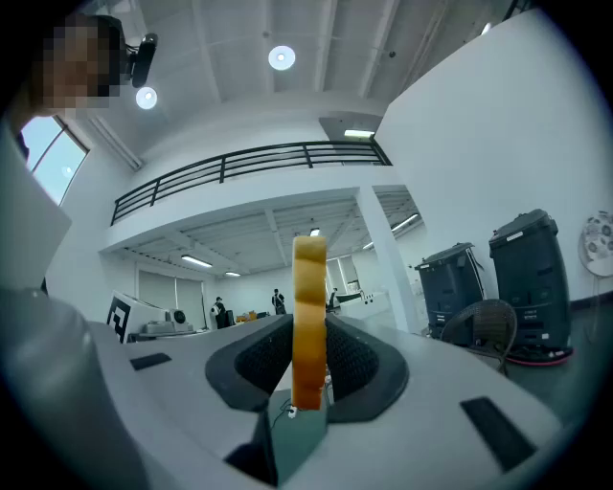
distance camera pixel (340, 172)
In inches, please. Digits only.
82
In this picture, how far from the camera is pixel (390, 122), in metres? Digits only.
2.01
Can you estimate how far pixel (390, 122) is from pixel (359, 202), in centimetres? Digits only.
179
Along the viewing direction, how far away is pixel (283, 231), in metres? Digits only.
3.46
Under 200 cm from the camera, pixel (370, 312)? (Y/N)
N
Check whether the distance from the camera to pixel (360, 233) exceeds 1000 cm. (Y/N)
N
